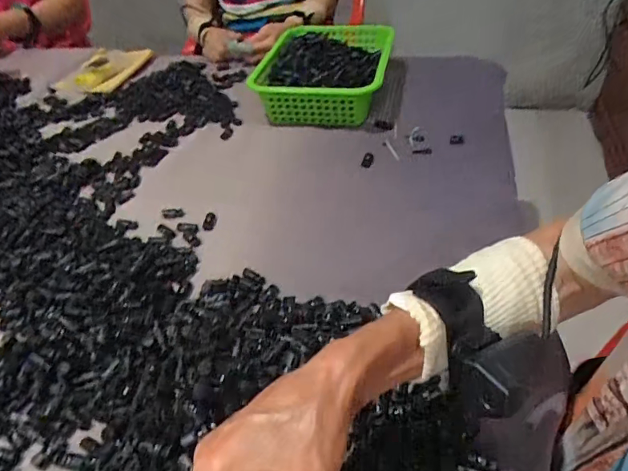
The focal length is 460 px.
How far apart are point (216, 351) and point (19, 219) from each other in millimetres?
384

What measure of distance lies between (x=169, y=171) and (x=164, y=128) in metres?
0.113

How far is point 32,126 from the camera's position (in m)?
0.855

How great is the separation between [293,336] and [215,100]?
54.7 centimetres

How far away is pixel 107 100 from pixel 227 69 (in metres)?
0.252

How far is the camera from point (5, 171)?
729 mm

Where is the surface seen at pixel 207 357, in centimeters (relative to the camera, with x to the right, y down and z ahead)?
(-9.1, 10.4, 39.6)

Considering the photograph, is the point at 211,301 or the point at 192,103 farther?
the point at 192,103

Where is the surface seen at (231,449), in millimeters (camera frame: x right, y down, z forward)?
(-38, 99, 214)

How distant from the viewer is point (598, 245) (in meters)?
0.293

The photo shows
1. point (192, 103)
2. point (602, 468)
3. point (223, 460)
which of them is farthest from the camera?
point (192, 103)

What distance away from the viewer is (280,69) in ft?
2.676

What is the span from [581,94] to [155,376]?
1.802 m

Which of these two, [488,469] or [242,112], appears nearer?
[488,469]

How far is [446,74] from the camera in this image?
96.9 cm

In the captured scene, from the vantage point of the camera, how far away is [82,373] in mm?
431

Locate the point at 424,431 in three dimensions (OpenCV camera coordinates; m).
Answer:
(0.087, 0.155, 0.367)

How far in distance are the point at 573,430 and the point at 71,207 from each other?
625 mm

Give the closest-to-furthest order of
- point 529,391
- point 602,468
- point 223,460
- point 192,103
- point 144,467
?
point 223,460
point 602,468
point 144,467
point 529,391
point 192,103

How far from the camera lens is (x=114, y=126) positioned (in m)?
0.822

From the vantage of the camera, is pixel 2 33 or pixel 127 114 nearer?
pixel 127 114

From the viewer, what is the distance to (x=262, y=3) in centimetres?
111.2

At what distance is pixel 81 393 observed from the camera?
1.386 feet
